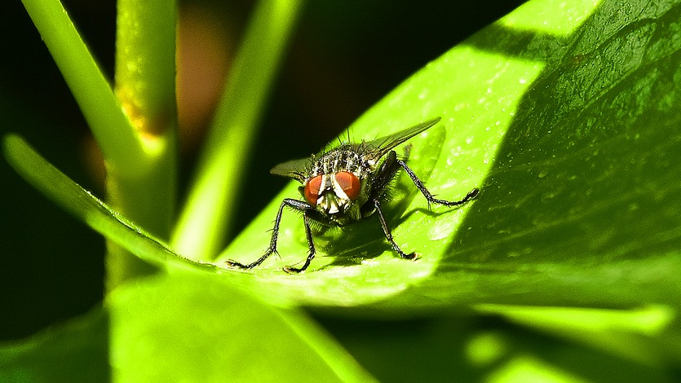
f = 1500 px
true width of the fly at column 349, row 188 = 0.008 m
